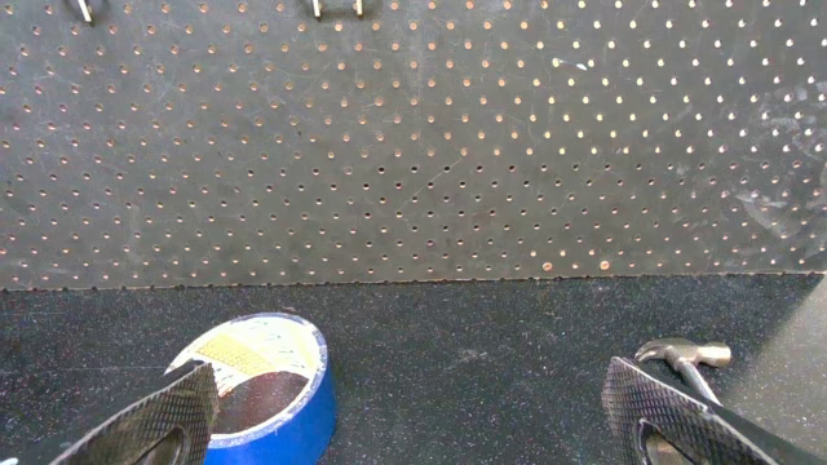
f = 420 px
Of the tape roll at <265, 349> and the pegboard at <248, 144>, the one the claw is nearest to is the tape roll.
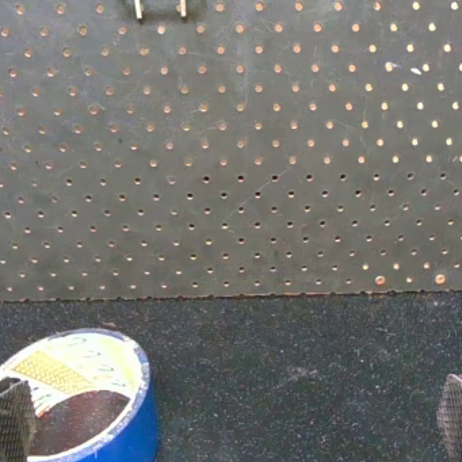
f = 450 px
Of the pegboard at <256, 148> and the blue tape roll at <109, 461>, the one the claw is nearest to is the blue tape roll.
